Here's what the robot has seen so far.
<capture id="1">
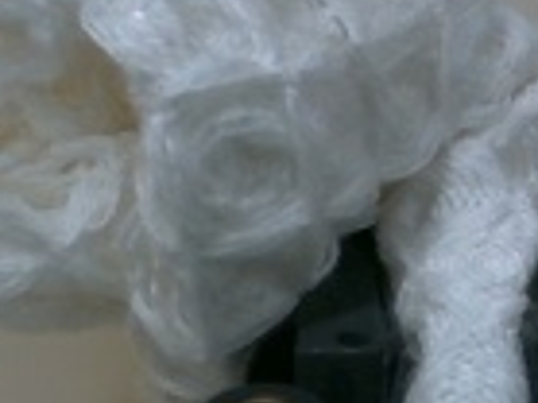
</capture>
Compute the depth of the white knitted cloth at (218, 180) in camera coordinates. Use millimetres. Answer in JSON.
{"result_mm": 80}
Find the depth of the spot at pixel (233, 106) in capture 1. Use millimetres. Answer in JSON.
{"result_mm": 77}
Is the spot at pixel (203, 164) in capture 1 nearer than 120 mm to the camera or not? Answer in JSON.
{"result": true}
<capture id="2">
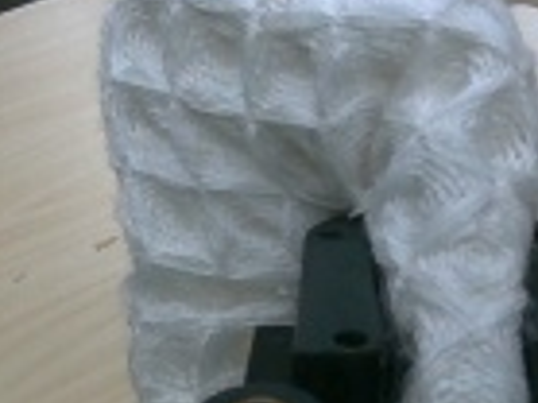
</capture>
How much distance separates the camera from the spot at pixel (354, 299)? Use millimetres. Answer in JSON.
{"result_mm": 84}
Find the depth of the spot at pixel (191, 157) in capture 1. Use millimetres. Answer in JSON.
{"result_mm": 78}
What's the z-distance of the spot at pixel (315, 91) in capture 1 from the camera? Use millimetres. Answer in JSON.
{"result_mm": 79}
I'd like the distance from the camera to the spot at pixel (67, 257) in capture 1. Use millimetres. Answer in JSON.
{"result_mm": 85}
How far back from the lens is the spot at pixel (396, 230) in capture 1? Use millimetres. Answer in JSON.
{"result_mm": 90}
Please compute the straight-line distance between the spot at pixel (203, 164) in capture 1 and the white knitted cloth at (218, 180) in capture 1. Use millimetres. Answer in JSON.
{"result_mm": 2}
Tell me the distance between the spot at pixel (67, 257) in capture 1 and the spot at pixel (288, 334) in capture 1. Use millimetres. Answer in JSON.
{"result_mm": 24}
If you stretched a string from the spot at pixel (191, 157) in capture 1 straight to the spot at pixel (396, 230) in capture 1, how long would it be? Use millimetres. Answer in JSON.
{"result_mm": 25}
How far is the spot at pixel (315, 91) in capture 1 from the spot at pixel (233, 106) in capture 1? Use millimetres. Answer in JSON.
{"result_mm": 8}
